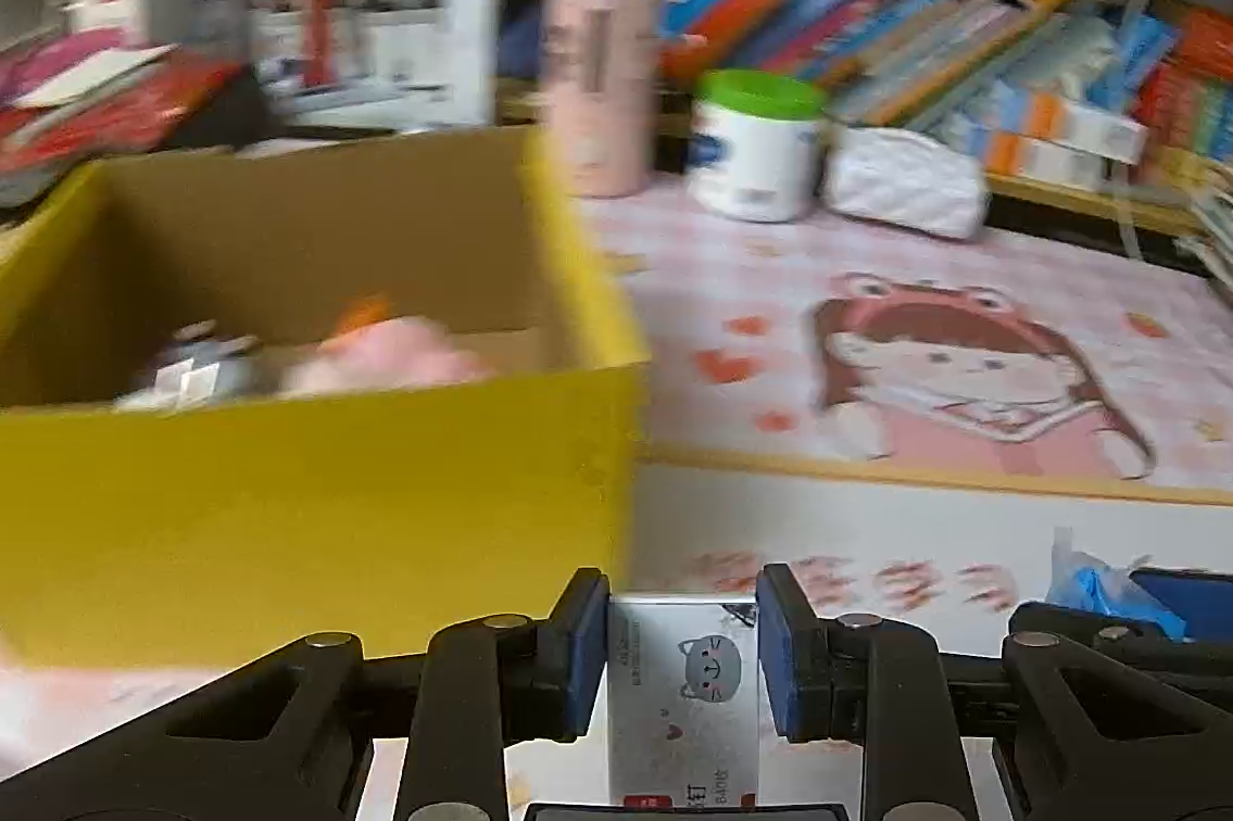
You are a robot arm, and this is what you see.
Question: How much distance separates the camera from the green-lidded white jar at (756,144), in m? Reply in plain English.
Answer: Relative to the camera, the green-lidded white jar at (756,144) sits at a depth of 0.584 m.

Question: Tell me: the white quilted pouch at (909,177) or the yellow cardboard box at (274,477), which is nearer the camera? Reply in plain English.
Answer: Measured from the camera, the closer of the white quilted pouch at (909,177) and the yellow cardboard box at (274,477) is the yellow cardboard box.

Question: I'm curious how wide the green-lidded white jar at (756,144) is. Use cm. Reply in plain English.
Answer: Measured across, the green-lidded white jar at (756,144) comes to 9.9 cm.

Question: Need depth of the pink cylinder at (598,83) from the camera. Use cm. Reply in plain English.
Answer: The distance from the camera to the pink cylinder at (598,83) is 57.2 cm.

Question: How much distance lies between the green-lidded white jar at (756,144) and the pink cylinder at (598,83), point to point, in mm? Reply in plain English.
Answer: The direct distance between the green-lidded white jar at (756,144) and the pink cylinder at (598,83) works out to 127 mm.

